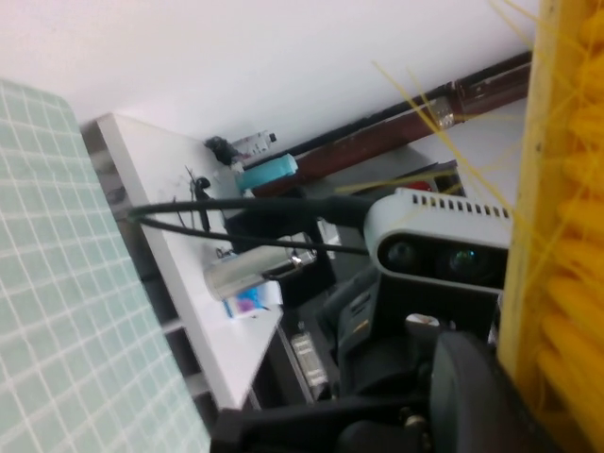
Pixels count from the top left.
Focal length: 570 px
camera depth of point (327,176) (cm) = 308.4
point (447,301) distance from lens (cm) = 22.8
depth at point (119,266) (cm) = 86.9
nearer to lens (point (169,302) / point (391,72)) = point (169,302)
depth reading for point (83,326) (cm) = 70.8
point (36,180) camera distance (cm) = 73.4
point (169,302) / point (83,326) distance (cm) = 40.5
